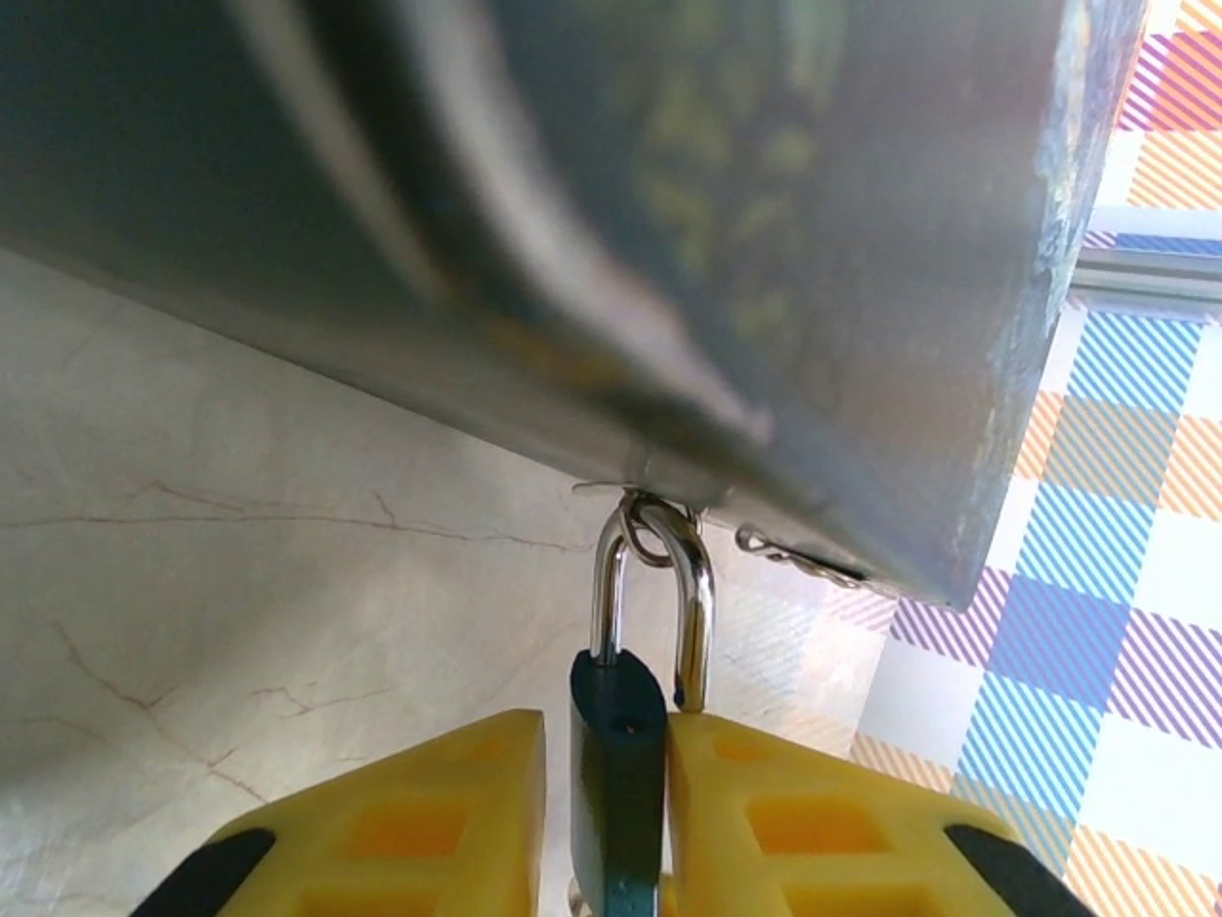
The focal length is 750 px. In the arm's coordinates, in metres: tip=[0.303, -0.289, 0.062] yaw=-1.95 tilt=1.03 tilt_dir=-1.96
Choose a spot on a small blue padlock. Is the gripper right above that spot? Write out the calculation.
Small blue padlock: at (617, 774)
Where the gripper would land: (360, 631)
Error right in the image ~ -0.008 m (as if seen from straight overhead; perspective puts the point's pixel right of the landing spot)
Error up in the image ~ 0.006 m (as if seen from straight overhead; perspective puts the point's pixel below the landing spot)
Image right, in the arm's axes = (cos(yaw), sin(yaw)) = (cos(-1.95), sin(-1.95)) = (-0.370, -0.929)
Image up, in the arm's axes = (-sin(yaw), cos(yaw)) = (0.929, -0.370)
Move = error right * image right + error up * image up = -0.008 * (-0.370, -0.929) + 0.006 * (0.929, -0.370) = (0.009, 0.005) m
Target = tip + move = (0.303, -0.289) + (0.009, 0.005) = (0.312, -0.284) m
Distance to move = sqrt(0.009**2 + 0.005**2) = 0.010 m
Lined up (within 0.02 m)? 0.010 < 0.02, so yes
